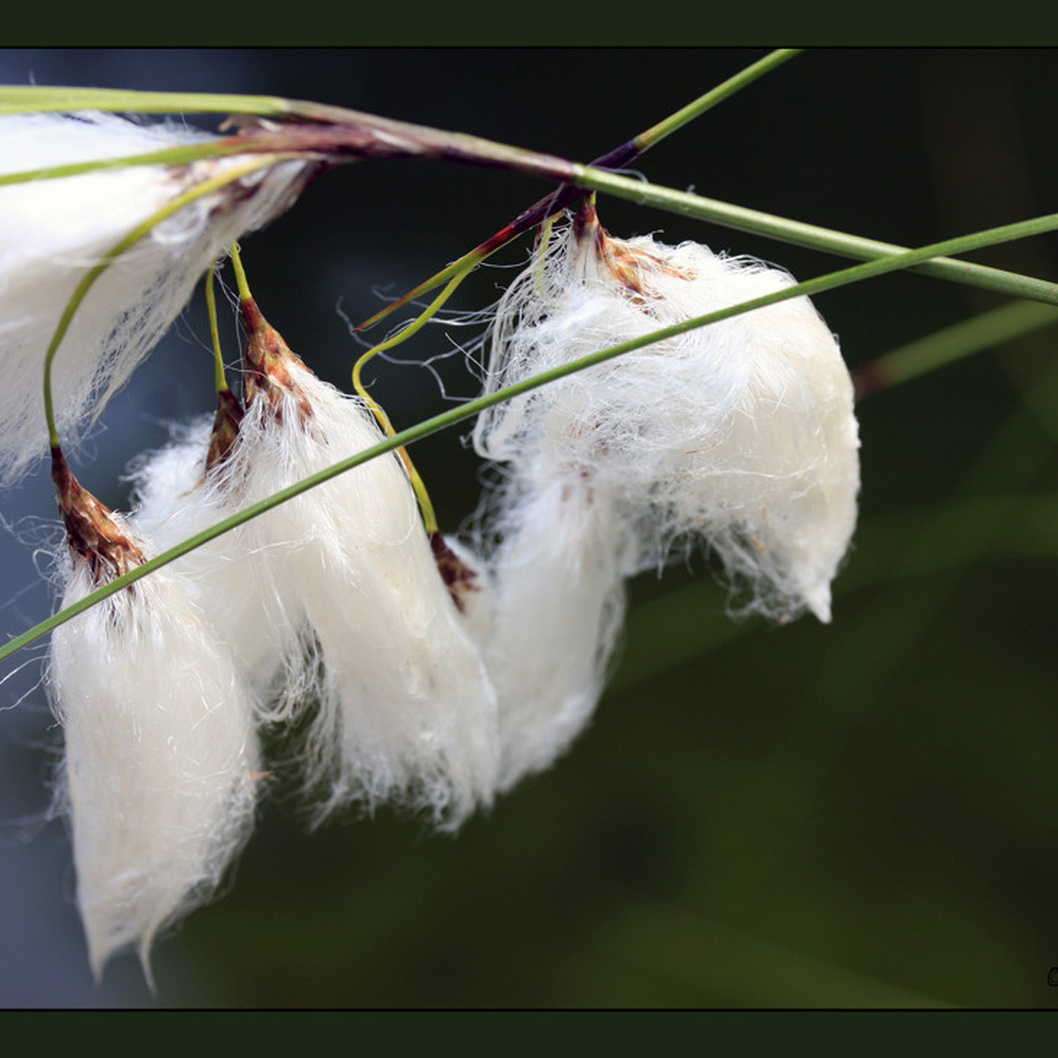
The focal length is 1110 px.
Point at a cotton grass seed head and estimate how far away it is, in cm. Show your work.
Pixel: (142, 739)
Edges: (59, 457), (151, 977)
Size in pixels = sqrt((151 - 59)**2 + (977 - 457)**2) = 528 px
True size ~ 3.9 cm
Distance = focal length * true size / size in pixels = 1110 * 3.9 / 528 = 8.2 cm
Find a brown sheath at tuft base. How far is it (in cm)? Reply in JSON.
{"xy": [91, 528], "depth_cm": 7.7}
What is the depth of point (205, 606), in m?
0.084
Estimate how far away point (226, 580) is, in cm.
8.4
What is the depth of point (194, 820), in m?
0.084
